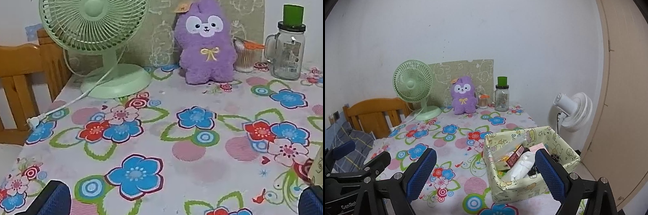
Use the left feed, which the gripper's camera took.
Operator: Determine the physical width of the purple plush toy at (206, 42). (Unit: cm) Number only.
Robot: 13.0
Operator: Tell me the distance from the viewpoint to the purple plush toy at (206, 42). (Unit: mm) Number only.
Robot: 629
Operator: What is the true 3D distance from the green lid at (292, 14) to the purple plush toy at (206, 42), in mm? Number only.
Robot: 222
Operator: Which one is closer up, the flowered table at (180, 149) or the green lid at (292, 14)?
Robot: flowered table
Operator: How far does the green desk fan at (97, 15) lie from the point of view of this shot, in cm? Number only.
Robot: 46.9
